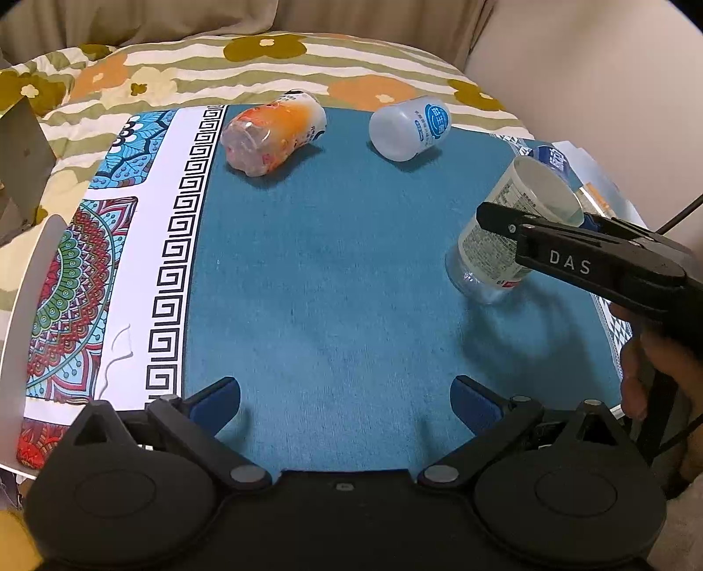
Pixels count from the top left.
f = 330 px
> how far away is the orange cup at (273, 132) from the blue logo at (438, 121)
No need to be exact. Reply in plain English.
The Euclidean distance from the blue logo at (438, 121) to the orange cup at (273, 132) measures 6 in.
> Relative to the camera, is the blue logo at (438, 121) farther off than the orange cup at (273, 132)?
Yes
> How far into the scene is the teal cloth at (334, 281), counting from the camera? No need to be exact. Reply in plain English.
The photo places the teal cloth at (334, 281) at a depth of 9 in.
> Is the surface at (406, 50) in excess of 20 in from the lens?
Yes
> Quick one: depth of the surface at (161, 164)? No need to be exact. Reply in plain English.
Seen from the camera, the surface at (161, 164) lies at a depth of 10 in.
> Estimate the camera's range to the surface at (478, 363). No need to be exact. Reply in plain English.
The camera sees the surface at (478, 363) at a depth of 9 in.
